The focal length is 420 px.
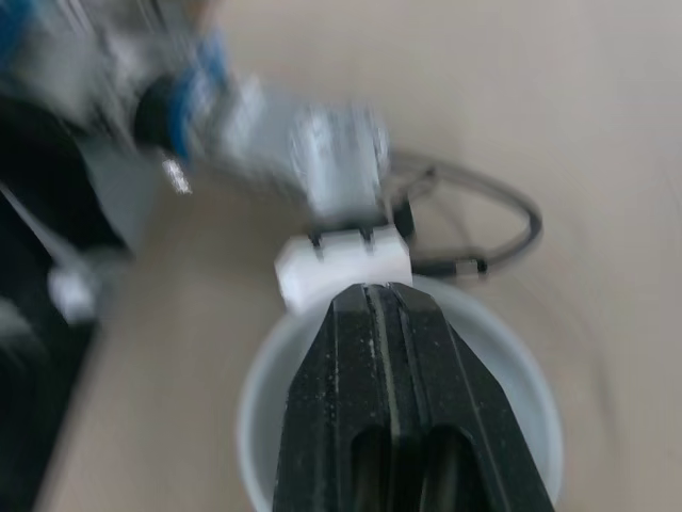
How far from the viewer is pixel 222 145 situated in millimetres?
226

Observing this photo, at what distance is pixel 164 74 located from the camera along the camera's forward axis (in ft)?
0.748

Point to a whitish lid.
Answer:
(502, 374)

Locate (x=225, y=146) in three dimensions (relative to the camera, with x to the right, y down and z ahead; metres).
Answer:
(-0.065, -0.060, 0.226)

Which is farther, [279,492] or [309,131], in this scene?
[309,131]

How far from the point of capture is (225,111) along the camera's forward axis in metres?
0.226

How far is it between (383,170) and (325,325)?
0.159m

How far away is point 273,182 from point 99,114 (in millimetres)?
106

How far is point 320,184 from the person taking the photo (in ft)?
0.686

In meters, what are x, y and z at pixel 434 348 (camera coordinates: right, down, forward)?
(0.014, 0.015, 0.066)

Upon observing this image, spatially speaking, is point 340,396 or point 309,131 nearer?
point 340,396

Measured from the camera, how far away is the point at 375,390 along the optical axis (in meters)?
0.059

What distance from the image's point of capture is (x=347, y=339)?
0.067m

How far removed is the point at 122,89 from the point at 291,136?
0.097 m

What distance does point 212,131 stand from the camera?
22.5cm

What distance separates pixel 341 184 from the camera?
208mm
